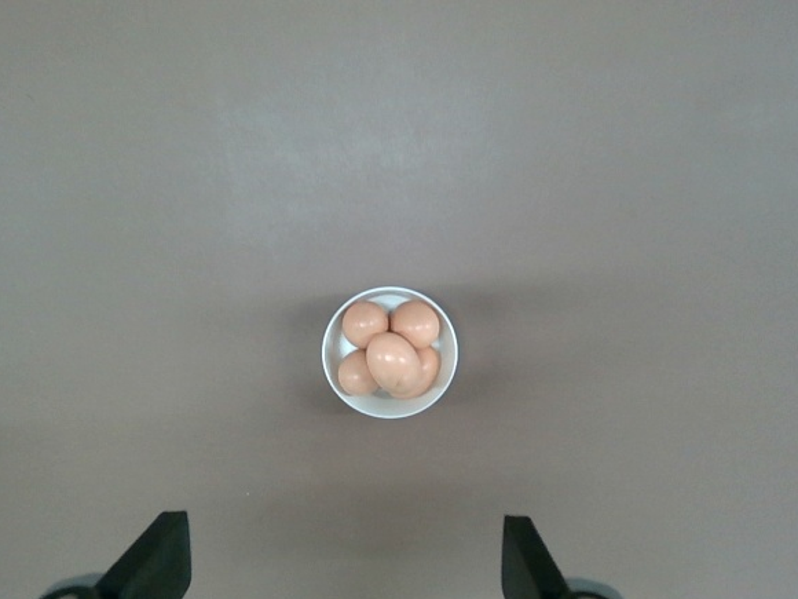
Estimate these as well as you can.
**Looking at the bowl at <377, 405>, how wide is it? Tell me briefly.**
The bowl at <377, 405>: about 12.1 cm.

**From this photo, how wide is the brown egg at <365, 320>? Tell me briefly.**
4.1 cm or so.

